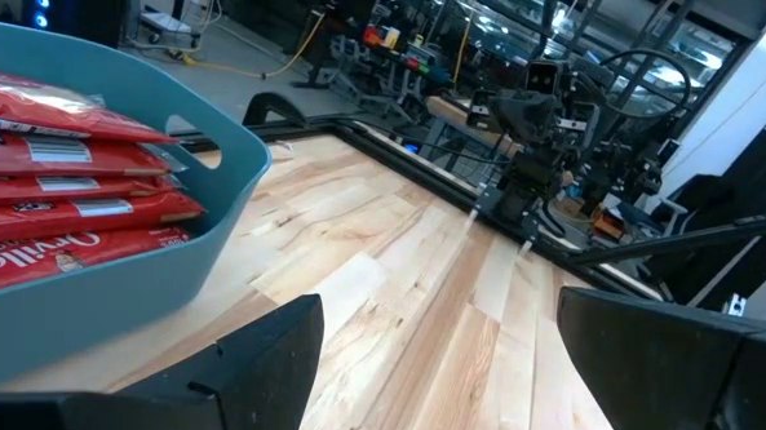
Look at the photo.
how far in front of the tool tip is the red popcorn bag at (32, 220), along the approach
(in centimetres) 10.3 cm
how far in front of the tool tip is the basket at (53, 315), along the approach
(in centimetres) 7.5 cm
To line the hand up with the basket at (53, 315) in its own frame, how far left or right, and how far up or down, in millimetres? Left: 175 mm / down: 47 mm
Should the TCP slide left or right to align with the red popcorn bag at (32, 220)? Left
